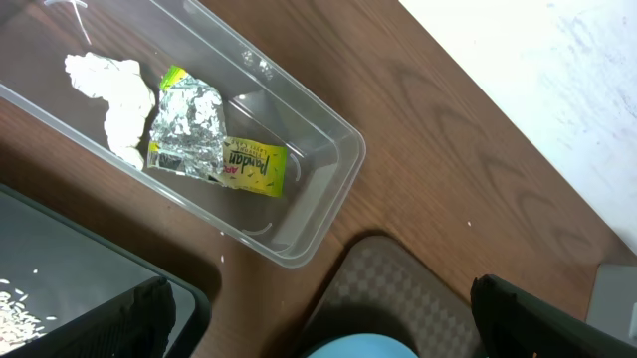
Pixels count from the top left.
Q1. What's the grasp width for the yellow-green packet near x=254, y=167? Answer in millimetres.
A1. Probably around 64 mm.

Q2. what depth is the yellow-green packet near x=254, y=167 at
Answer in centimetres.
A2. Roughly 33.0 cm from the viewpoint.

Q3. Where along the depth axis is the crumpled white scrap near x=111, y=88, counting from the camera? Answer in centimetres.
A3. 26.8 cm from the camera.

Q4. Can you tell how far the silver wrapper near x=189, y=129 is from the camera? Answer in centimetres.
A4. Approximately 29.1 cm.

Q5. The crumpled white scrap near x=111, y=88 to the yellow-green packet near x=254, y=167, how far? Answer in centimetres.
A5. approx 13.9 cm

